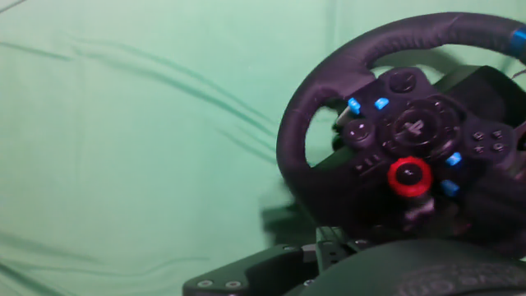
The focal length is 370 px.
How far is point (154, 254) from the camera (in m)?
0.527
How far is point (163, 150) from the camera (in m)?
0.511
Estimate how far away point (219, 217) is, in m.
0.524
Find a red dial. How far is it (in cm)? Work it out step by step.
Location: (409, 178)
Opposite edges: (410, 156), (410, 197)
Span in the image = 197 - 156 = 41 px
Actual span: about 3.7 cm
Depth = focal length * actual span / span in the image = 370 * 3.7 / 41 = 33.4 cm
